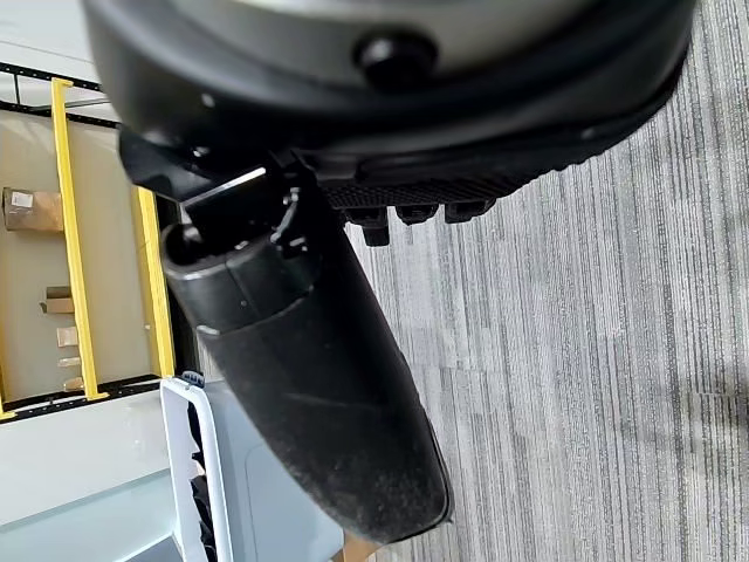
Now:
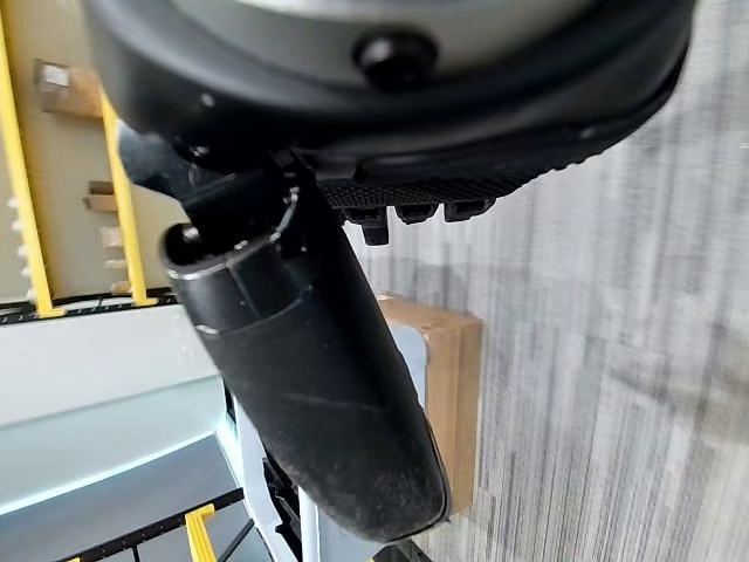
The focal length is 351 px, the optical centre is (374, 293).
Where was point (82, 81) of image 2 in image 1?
[45, 203]
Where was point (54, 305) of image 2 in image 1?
[6, 408]
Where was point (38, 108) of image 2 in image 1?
[3, 227]
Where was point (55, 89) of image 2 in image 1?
[20, 211]
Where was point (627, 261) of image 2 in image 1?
[443, 311]
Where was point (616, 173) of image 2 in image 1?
[426, 254]
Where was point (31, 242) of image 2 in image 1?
out of view
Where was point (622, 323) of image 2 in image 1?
[448, 356]
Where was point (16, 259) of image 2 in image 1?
out of view
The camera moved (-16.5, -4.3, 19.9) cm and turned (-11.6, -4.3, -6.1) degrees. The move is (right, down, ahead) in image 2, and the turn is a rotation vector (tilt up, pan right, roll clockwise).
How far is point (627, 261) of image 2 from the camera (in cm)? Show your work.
In image 1: (443, 311)
Lens distortion: small
Corrected for the turn = (443, 311) rotated by (11.6, 4.3, 6.1) degrees = (473, 248)
Disparity in x = 473 - 627 = -154 px
Pixels from centre = 473 - 374 = 99 px
Depth = (focal length * move right - pixels from centre * move ahead) / disparity = (351 * (-16.5) - 99 * 19.9) / (-154) = (-5791.5 - 1970.1) / (-154) = -7761.6 / (-154) = 50.4 cm
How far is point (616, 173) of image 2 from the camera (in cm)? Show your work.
In image 1: (426, 254)
Lens distortion: small
Corrected for the turn = (426, 254) rotated by (11.6, 4.3, 6.1) degrees = (464, 186)
Disparity in x = 464 - 616 = -152 px
Pixels from centre = 464 - 374 = 90 px
Depth = (focal length * move right - pixels from centre * move ahead) / disparity = (351 * (-16.5) - 90 * 19.9) / (-152) = (-5791.5 - 1791) / (-152) = -7582.5 / (-152) = 49.9 cm
